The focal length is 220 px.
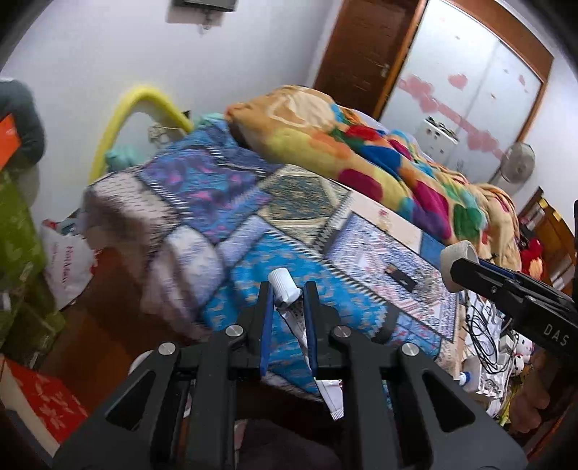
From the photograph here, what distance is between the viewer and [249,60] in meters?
1.299

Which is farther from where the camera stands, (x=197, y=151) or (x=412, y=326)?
(x=197, y=151)

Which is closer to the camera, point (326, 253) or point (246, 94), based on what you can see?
point (326, 253)

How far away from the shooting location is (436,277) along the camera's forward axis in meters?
0.423

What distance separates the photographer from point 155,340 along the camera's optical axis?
23.14 inches

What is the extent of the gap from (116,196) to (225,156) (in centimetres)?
29.0

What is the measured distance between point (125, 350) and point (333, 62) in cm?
321.6

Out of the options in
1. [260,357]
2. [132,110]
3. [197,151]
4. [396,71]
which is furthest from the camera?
[396,71]

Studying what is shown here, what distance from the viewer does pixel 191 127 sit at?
1146 mm

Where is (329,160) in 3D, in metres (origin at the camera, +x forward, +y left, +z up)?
(0.590, -0.112, 0.202)

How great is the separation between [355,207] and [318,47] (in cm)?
278.5

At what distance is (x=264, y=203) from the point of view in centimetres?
45.0

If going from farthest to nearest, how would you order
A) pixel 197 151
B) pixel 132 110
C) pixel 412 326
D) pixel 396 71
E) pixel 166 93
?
pixel 396 71, pixel 166 93, pixel 132 110, pixel 197 151, pixel 412 326

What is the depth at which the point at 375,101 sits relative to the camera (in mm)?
2251

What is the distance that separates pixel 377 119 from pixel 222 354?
7.762 ft

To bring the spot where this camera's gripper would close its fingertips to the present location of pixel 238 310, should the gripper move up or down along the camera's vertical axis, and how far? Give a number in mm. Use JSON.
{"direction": "down", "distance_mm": 84}

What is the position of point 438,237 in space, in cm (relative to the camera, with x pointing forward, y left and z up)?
(54.9, -43.8, -1.3)

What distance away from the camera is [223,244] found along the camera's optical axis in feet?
1.135

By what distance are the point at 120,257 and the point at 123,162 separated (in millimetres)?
497

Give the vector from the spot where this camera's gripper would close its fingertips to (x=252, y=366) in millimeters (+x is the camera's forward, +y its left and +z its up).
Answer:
(-64, 13, -11)

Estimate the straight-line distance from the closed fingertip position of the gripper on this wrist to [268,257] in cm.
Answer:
23.2

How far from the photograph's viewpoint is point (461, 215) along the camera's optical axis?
55.6 cm

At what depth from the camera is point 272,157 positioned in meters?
0.634

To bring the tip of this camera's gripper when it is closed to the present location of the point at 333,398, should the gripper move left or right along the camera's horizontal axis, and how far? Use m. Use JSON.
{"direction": "right", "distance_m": 0.026}

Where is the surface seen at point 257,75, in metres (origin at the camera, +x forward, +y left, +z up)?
(1.506, 0.271, 1.326)

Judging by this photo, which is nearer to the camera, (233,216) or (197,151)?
(233,216)

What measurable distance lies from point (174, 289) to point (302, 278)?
0.209 metres
